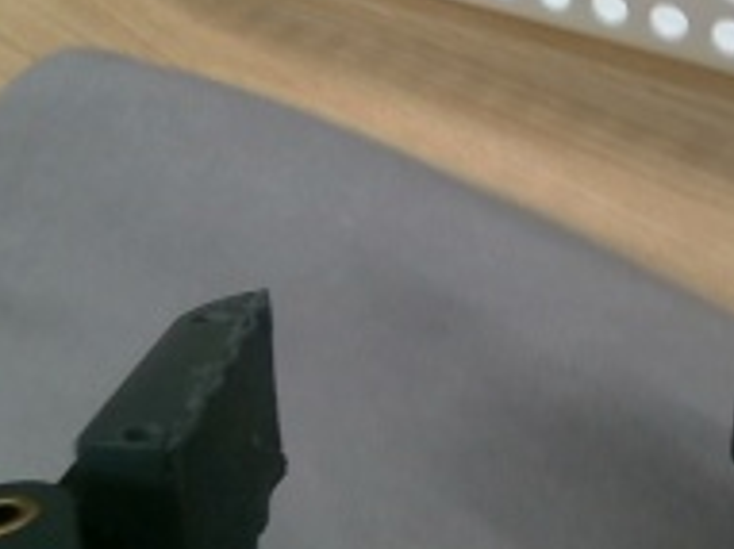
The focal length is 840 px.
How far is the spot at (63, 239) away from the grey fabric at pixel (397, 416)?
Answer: 87 millimetres
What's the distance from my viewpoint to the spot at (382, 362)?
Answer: 170 millimetres
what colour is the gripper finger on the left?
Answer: It's black, maybe with a slight dark green tint.
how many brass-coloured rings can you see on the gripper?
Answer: There is one brass-coloured ring visible.
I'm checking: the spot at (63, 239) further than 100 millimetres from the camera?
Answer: Yep
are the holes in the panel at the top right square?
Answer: No, they look round.
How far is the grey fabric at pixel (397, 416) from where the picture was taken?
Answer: 164 millimetres
